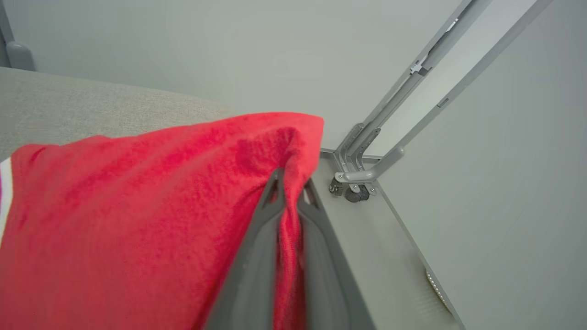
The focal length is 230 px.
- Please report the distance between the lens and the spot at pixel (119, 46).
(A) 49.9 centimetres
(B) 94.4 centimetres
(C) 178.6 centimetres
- (A)
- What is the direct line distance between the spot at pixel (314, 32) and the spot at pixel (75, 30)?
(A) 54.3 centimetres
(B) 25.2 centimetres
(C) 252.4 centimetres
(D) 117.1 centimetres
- (A)
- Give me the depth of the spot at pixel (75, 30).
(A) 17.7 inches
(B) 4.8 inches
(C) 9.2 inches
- (A)
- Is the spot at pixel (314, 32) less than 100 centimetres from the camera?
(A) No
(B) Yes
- (B)
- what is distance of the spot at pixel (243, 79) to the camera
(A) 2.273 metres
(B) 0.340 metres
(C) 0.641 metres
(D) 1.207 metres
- (C)
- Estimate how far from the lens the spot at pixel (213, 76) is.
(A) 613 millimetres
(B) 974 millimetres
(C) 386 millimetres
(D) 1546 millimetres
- (A)
